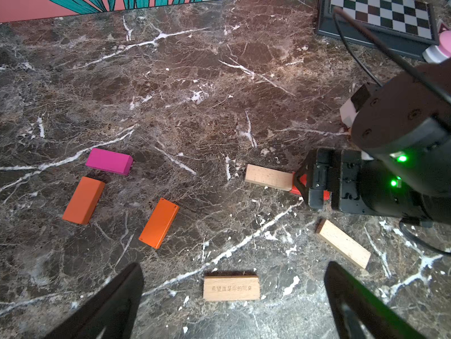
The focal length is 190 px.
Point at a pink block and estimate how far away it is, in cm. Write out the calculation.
Location: (105, 160)
Edge pixels: (89, 157), (130, 166)
Span in the image = √((130 - 89)² + (166 - 157)²) = 42 px
Physical span ≈ 6.4 cm
Distance = focal length × physical span / span in the image = 190 × 6.4 / 42 = 29.0 cm
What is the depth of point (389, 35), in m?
0.409
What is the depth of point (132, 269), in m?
0.088
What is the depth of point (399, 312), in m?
0.267
